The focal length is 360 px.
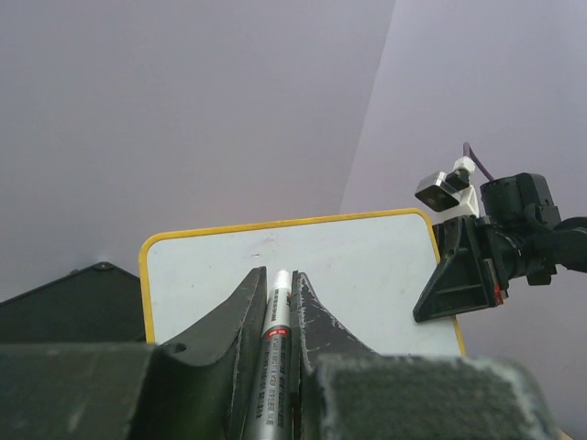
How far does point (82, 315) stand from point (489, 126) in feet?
2.62

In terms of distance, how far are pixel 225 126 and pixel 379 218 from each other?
441 mm

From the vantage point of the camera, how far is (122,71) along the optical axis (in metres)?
0.55

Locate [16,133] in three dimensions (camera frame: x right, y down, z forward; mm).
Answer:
(-403, -127, 502)

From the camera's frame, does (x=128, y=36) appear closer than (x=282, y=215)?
Yes

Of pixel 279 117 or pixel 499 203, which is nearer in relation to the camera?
pixel 499 203

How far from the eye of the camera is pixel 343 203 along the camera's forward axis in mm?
1024

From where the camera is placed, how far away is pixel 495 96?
700 mm

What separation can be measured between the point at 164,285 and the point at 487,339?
70.4 centimetres

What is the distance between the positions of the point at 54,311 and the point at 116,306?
8.2 centimetres

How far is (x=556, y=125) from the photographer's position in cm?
62.8

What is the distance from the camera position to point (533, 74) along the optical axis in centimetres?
64.9

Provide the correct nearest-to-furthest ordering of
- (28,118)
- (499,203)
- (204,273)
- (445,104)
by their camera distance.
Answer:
(204,273), (499,203), (28,118), (445,104)

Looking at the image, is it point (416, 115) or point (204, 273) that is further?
point (416, 115)

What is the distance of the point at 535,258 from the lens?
1.324 ft

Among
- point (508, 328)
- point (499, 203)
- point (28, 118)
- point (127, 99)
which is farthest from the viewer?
point (508, 328)

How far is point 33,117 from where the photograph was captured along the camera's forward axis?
0.51 meters

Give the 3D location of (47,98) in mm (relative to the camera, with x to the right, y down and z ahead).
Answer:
(-363, -179, 508)

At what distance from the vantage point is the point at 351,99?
887mm

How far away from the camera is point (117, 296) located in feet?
1.89

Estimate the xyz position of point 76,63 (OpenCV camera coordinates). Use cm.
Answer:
(-32.4, -23.1, 51.3)

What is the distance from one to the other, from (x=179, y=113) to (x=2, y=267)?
37.6cm

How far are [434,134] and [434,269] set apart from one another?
0.51 metres
